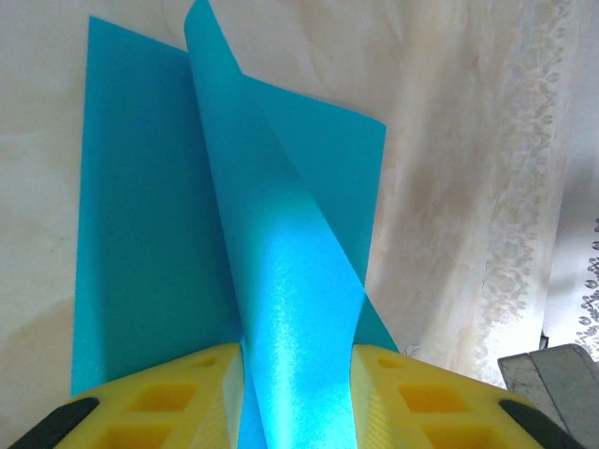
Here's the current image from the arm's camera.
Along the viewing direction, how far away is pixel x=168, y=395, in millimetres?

73 mm

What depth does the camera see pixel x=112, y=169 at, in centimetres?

6.8 cm

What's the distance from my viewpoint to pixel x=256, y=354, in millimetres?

89 mm

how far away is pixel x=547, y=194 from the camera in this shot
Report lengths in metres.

0.407 m

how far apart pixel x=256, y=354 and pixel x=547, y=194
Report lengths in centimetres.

43.7 cm

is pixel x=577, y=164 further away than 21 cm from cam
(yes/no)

Yes

